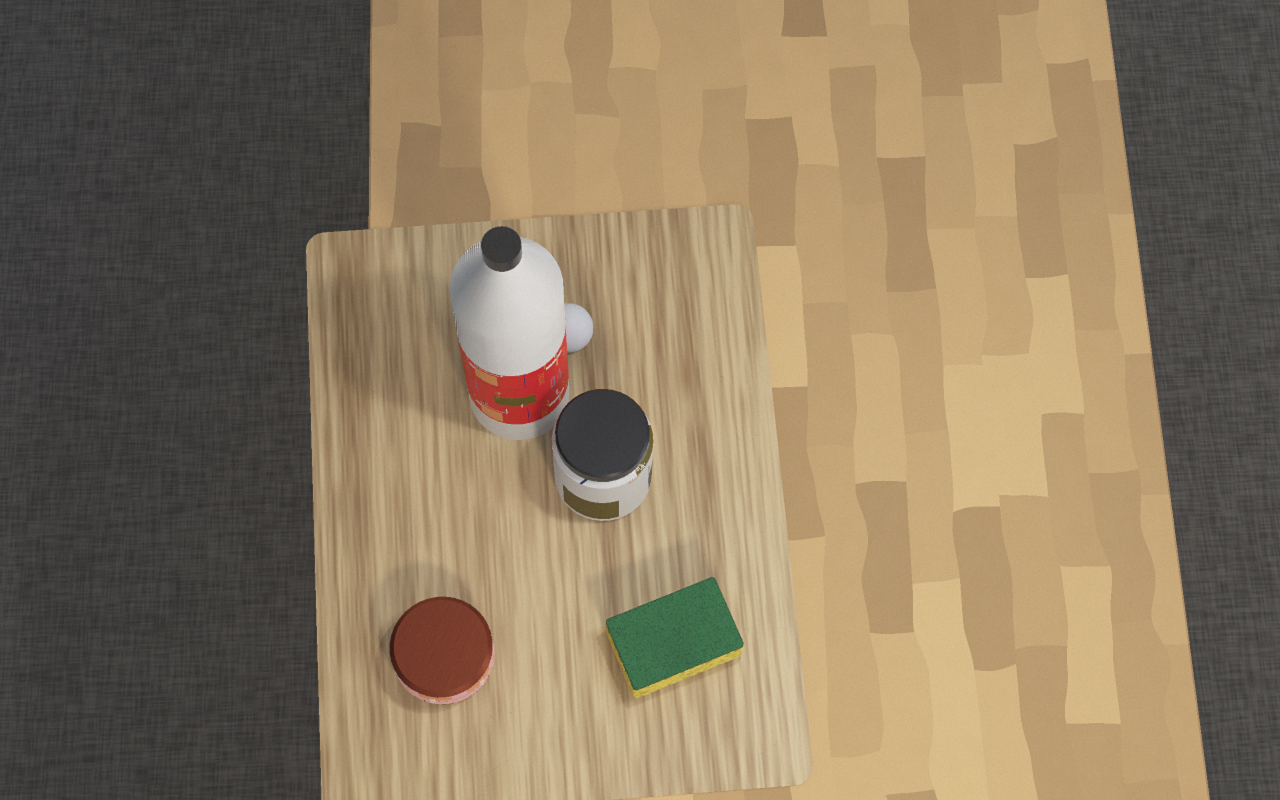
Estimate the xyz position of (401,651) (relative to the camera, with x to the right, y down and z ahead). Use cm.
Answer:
(-19.6, 20.6, 174.0)

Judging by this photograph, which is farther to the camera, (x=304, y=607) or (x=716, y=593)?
(x=304, y=607)

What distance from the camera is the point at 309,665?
2.67 meters

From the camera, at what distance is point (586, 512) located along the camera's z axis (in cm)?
179.7

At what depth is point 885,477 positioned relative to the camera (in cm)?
183.5

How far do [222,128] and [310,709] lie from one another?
2.717 feet

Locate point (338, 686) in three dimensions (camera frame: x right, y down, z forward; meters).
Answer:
(-0.251, 0.238, 1.765)

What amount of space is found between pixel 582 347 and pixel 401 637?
0.30 metres

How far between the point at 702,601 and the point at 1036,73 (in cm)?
60.8

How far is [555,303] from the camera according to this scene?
64.16 inches

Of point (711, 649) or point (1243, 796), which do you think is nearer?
point (711, 649)

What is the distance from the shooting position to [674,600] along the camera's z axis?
5.759 ft

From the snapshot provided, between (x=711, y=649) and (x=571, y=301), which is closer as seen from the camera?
(x=711, y=649)

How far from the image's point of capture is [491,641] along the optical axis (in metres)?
1.75

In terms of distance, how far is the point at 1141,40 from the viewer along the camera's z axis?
2.99m

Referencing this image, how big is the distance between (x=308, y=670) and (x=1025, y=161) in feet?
3.92

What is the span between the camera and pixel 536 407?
1777 mm

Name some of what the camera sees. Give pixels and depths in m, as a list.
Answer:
- can [442, 650]: 1.741 m
- jar [602, 454]: 1.717 m
